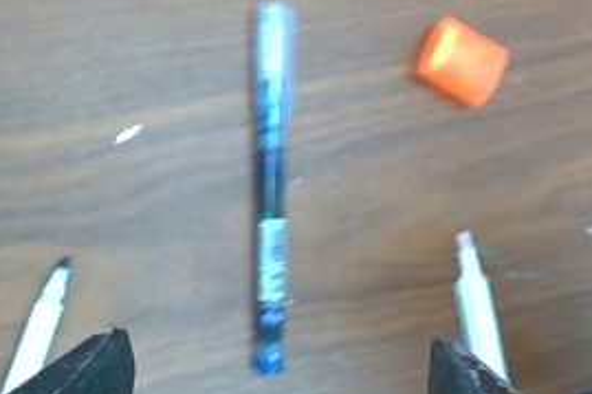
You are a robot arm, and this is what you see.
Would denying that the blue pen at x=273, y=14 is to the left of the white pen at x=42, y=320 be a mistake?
No.

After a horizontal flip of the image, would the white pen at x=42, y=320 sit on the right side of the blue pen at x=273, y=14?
Yes.

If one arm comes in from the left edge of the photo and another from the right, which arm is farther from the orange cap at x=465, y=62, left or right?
Left.

